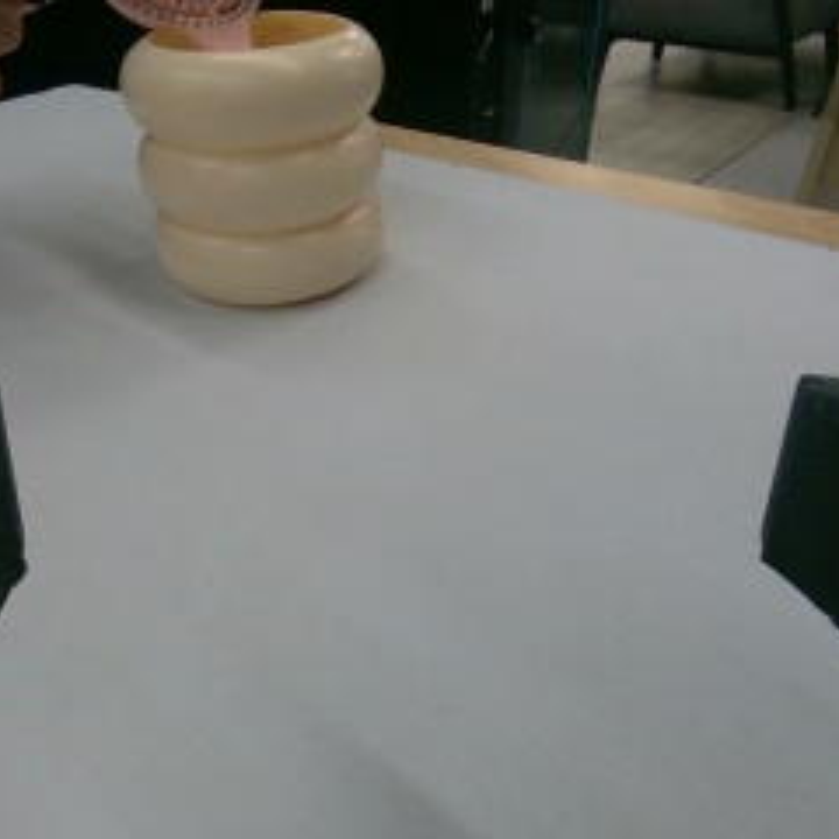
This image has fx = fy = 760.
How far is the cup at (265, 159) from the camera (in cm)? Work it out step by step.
Physical span ≈ 9.8 cm
Endpoints: (140, 180), (381, 140)
Span in pixels = √((381 − 140)² + (180 − 140)²) = 244 px
Depth = focal length × physical span ÷ span in pixels = 760 × 9.8 ÷ 244 = 30.5 cm
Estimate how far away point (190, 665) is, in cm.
17.9
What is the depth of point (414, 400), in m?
0.260
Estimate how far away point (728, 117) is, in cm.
278.2
